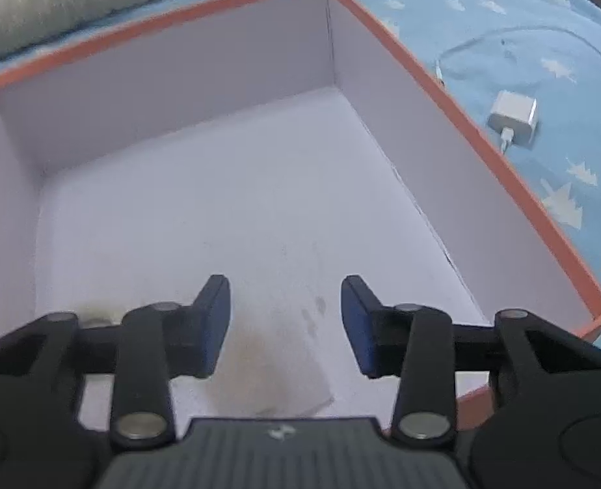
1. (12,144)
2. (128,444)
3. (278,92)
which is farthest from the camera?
(278,92)

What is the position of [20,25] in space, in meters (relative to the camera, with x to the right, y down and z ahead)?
(-0.373, -0.277, 0.512)

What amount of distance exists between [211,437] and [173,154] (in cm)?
38.0

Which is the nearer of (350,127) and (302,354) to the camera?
(302,354)

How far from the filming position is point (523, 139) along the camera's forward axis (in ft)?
1.240

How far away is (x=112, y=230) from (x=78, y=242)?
3.1 centimetres

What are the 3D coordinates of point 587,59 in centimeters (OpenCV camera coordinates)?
(31.9, -19.0, 43.4)

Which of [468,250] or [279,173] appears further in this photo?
[279,173]

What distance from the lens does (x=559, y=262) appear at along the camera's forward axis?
0.613 feet

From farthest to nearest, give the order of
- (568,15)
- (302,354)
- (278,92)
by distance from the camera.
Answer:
1. (568,15)
2. (278,92)
3. (302,354)

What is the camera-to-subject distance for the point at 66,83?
1.148 feet

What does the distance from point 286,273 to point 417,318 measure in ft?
0.770

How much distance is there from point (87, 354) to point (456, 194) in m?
0.233

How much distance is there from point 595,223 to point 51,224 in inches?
17.45

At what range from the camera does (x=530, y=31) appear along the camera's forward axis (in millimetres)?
471

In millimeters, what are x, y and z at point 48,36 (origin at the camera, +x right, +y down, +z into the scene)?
(-344, -271, 546)

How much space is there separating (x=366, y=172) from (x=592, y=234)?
0.185 metres

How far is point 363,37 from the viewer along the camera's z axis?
1.063 feet

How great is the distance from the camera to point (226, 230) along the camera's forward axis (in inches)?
14.01

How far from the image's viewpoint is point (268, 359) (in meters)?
0.296

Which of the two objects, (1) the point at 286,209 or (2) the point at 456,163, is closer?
(2) the point at 456,163

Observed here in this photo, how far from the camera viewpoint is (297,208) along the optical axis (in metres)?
0.361

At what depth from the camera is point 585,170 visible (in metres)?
0.353
